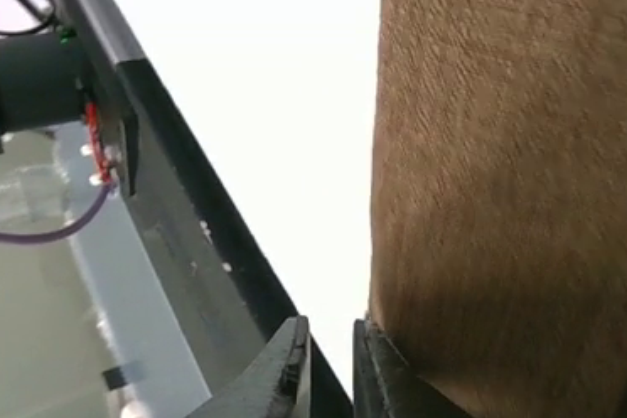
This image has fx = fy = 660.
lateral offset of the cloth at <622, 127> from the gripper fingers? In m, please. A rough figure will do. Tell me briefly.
Lining my fingers up with the cloth at <622, 127> takes a sideways move of 0.04m right.

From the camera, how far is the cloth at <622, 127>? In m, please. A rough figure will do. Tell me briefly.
Relative to the camera, the cloth at <622, 127> sits at a depth of 0.09m.

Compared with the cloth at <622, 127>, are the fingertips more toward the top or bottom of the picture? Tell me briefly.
The fingertips are closer to the bottom edge than the cloth at <622, 127>.

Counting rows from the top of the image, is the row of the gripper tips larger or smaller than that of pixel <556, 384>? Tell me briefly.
The row number is smaller for the gripper tips.

